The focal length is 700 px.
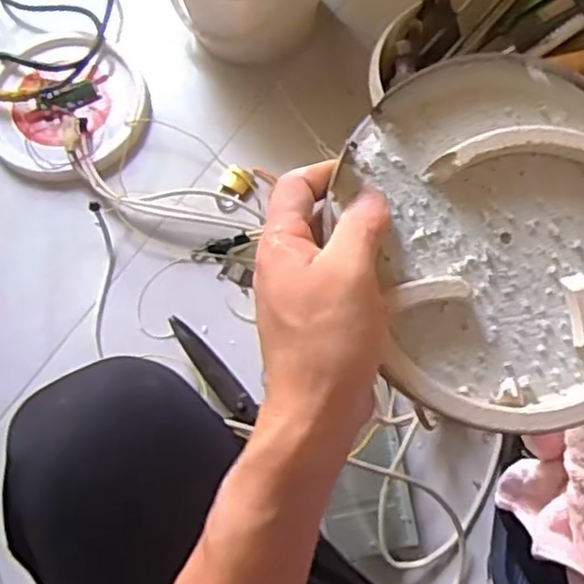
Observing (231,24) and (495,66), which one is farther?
(231,24)

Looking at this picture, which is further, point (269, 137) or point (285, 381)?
point (269, 137)

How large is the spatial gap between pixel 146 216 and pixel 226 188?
11.1cm

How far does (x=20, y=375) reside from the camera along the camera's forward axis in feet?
2.831

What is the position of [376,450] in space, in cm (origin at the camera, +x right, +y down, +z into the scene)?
(9.5, 17.4, 80.3)

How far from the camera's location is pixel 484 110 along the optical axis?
378 mm

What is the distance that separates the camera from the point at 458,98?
37.5 cm

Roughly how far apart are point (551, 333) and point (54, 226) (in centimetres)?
68.8

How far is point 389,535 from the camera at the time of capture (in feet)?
2.588

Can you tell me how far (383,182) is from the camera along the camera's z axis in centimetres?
36.8

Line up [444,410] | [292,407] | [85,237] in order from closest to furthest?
1. [292,407]
2. [444,410]
3. [85,237]

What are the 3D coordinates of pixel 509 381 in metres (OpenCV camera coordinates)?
(0.112, 0.045, 0.366)

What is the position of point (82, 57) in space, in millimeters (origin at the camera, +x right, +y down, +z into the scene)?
(-301, -338, 975)

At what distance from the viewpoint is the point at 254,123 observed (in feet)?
3.138

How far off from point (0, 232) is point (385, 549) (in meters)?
0.601

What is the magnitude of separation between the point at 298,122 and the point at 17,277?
0.419 metres

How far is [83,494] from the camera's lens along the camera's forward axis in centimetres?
37.1

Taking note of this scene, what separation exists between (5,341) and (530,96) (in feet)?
2.343

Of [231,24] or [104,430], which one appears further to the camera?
[231,24]

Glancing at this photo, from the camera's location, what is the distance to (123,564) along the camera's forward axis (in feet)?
1.252

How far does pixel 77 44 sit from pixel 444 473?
2.458 ft

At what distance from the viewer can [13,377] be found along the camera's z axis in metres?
0.863

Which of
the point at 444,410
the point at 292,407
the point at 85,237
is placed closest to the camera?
the point at 292,407
